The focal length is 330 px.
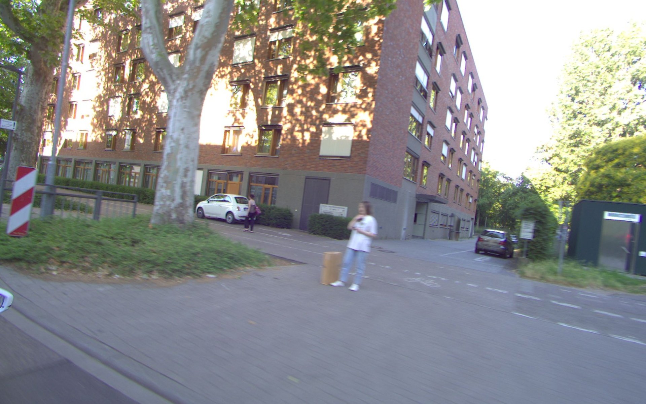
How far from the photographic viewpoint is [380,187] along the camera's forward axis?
63.4 ft

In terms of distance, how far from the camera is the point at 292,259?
8.85 meters

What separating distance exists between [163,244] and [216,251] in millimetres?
946

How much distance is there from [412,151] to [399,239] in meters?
6.11

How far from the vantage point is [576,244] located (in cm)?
1470

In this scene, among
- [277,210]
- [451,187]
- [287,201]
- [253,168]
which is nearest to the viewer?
[277,210]

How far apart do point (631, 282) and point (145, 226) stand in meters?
14.6

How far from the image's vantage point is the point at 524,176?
65109 millimetres

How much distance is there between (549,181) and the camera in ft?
201

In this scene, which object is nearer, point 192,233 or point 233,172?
point 192,233

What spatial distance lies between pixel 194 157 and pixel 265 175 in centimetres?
1356

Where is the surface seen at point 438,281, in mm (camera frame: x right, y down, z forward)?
(2906, 1729, 8460)

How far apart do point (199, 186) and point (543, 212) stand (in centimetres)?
2123

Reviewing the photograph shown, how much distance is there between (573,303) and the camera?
765 cm

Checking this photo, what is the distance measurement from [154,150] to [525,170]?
67.2 m

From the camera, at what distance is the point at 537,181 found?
61.6 meters

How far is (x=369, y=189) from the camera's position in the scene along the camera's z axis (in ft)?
59.3

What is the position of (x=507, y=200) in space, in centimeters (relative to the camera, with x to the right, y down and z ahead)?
(3636, -210, 6577)

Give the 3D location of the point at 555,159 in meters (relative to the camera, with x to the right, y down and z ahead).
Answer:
(39.40, -8.47, 56.70)

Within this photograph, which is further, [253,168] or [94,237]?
[253,168]

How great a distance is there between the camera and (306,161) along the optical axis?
63.8 ft

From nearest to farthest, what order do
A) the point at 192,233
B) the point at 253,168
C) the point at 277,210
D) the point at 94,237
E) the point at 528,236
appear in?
the point at 94,237
the point at 192,233
the point at 528,236
the point at 277,210
the point at 253,168

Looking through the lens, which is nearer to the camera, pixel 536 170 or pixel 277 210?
pixel 277 210
